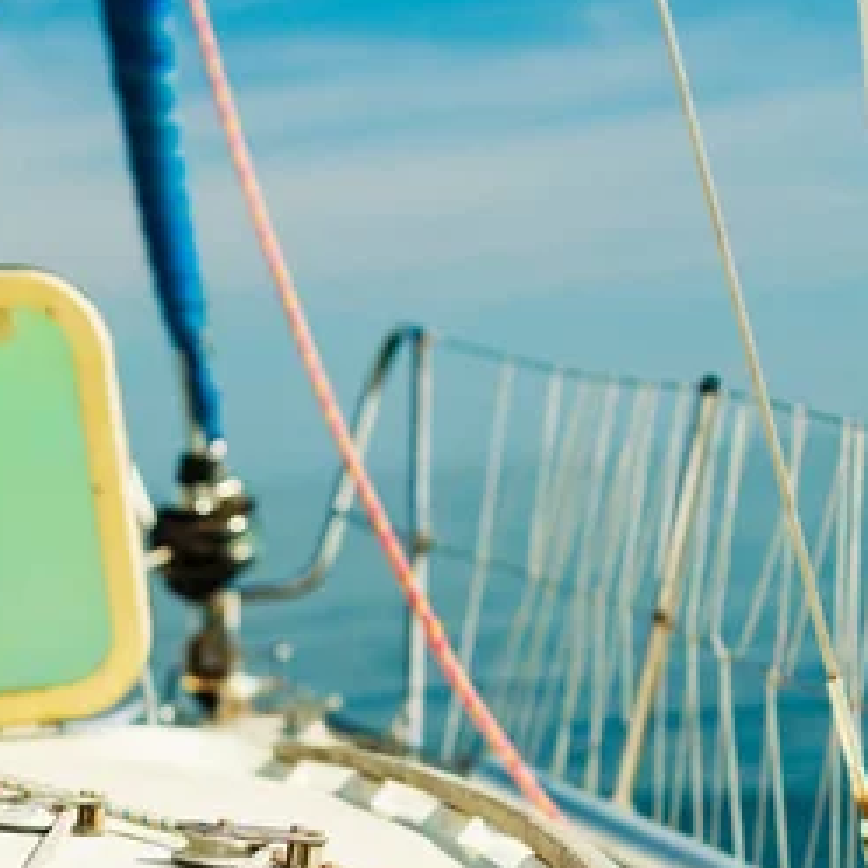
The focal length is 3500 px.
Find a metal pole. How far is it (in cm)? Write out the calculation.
Location: (670, 586)
Endpoints: (621, 803), (715, 376)
Apparent size = √((715 − 621)² + (803 − 376)²) = 437 px
True size ≈ 59.7 cm
Depth = focal length × true size / apparent size = 3500 × 59.7 / 437 = 478.1 cm
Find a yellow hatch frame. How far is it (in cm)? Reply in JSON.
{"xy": [103, 446], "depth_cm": 393.7}
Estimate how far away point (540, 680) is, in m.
5.276
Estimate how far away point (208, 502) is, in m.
5.128
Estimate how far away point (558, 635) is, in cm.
515.6
